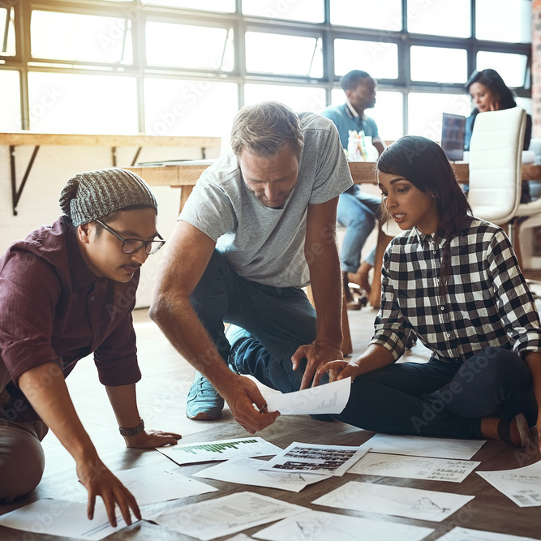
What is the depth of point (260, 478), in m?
1.635
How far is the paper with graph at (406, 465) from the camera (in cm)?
166.2
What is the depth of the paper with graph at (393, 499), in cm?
145.5
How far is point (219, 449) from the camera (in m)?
1.854
